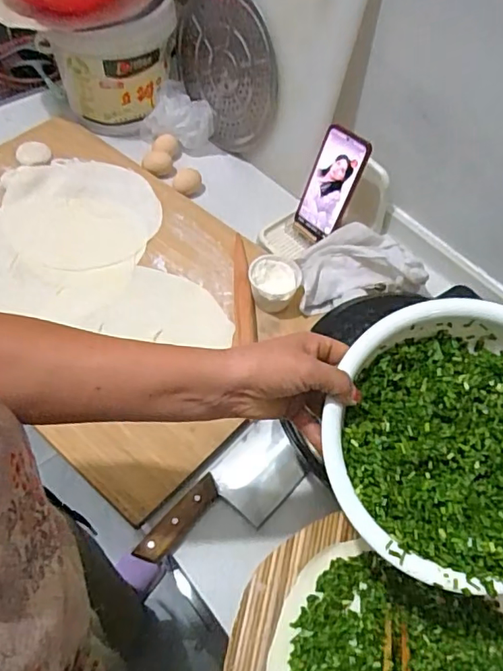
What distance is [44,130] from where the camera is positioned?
39.33 inches

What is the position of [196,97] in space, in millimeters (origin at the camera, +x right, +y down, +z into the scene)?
(-105, -449, 1012)

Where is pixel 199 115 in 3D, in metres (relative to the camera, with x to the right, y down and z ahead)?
(-0.093, -0.393, 0.959)

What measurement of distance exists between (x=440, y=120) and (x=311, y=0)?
272 millimetres

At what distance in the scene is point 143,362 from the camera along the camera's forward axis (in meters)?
0.39

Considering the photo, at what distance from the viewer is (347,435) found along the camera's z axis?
0.44m

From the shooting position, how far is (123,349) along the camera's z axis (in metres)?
0.40

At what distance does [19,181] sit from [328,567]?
785mm

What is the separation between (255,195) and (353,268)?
327 millimetres

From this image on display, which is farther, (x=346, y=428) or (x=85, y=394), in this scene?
(x=346, y=428)

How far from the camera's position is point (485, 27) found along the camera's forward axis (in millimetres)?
730

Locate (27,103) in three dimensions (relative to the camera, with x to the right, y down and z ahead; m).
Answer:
(-0.471, -0.485, 1.116)

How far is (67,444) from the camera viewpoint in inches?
25.59

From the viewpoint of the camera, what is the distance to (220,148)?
102.1cm

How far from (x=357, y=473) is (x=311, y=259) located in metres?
0.44

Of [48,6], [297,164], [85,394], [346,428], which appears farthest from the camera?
[297,164]

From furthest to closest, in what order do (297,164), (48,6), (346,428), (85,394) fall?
(297,164) > (48,6) > (346,428) > (85,394)

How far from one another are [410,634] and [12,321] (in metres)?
0.43

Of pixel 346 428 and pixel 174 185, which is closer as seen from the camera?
pixel 346 428

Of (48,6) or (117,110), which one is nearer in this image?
(48,6)

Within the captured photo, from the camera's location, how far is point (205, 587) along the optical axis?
0.59 meters

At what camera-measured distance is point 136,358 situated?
0.39 metres

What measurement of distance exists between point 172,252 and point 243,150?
292 millimetres
